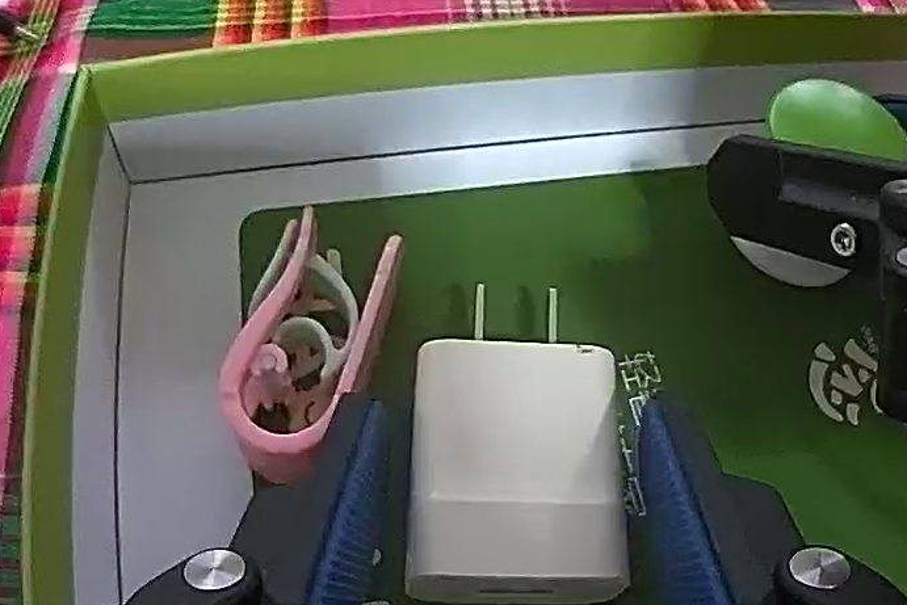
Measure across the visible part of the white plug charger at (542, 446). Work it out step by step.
Physical span ≈ 3.1 cm
Edge pixels: (412, 444), (618, 448)
Span in pixels = sqrt((618 - 412)^2 + (448 - 444)^2) = 206 px
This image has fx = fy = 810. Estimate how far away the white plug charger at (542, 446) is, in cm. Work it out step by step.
Depth = focal length * physical span / span in pixels = 810 * 3.1 / 206 = 12.2 cm
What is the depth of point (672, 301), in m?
0.159
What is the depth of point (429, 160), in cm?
17.4
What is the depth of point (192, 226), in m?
0.159
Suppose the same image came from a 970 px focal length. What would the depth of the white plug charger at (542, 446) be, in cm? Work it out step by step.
Depth = focal length * physical span / span in pixels = 970 * 3.1 / 206 = 14.6 cm
